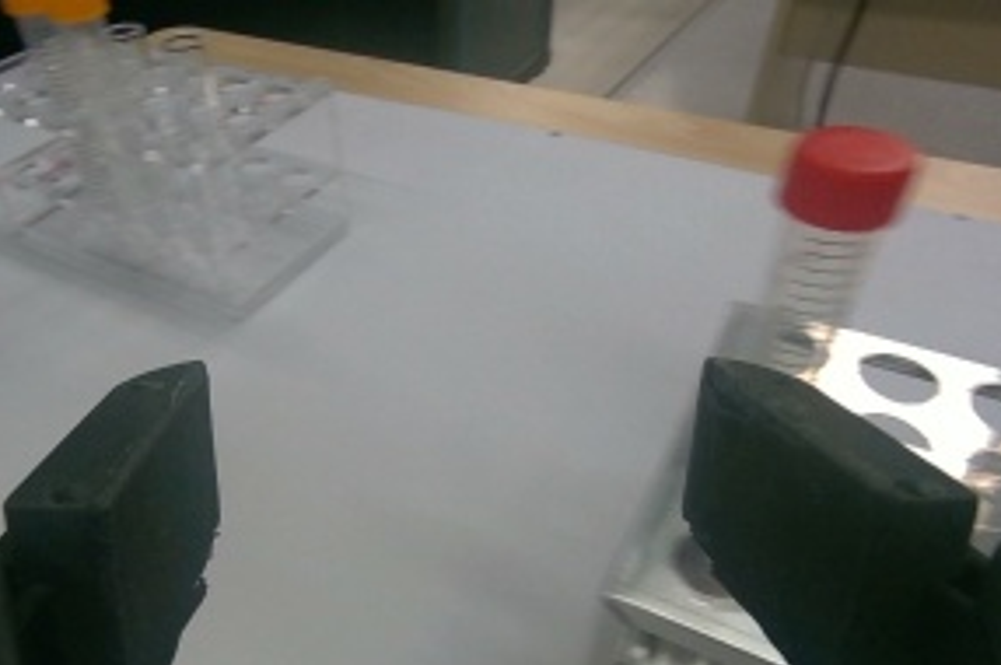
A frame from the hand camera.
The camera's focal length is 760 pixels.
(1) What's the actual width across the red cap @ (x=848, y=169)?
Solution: 1.8 cm
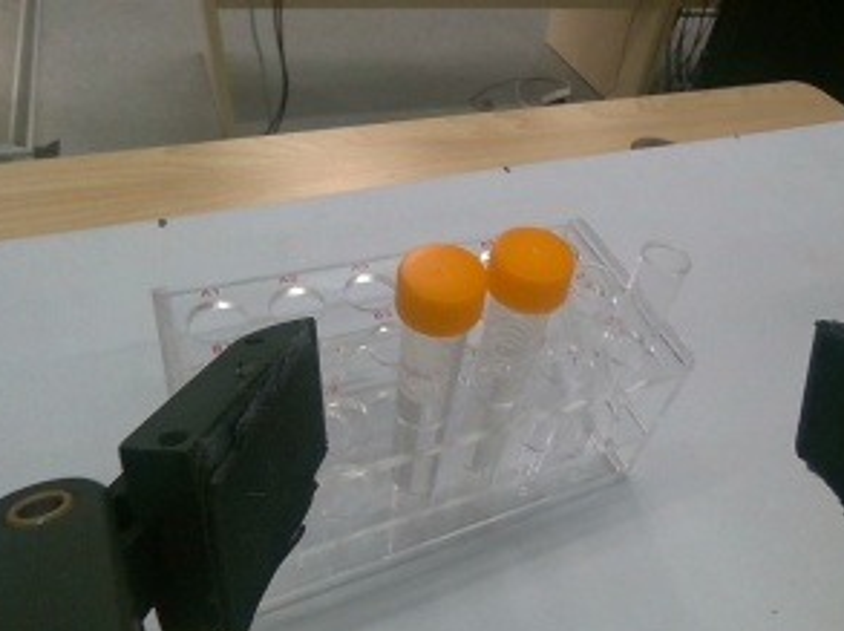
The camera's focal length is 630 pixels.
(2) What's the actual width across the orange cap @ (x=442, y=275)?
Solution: 2.0 cm
